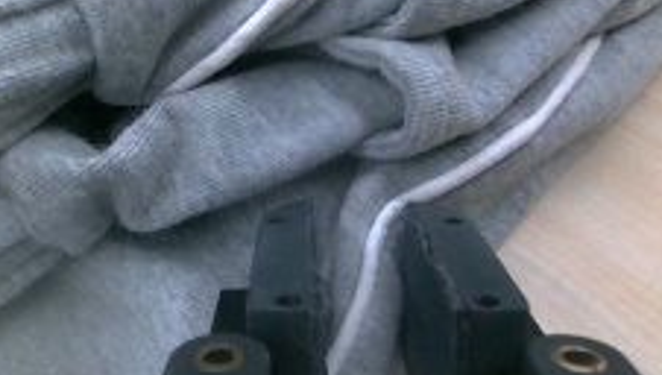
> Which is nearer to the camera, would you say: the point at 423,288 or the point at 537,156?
the point at 423,288
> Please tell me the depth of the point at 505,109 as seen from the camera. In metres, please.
0.105 m
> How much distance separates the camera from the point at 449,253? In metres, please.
0.082 m
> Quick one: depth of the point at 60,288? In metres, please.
0.094 m
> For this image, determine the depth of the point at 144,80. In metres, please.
0.093 m
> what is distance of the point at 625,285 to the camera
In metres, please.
0.114 m
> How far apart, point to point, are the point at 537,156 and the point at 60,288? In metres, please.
0.078 m
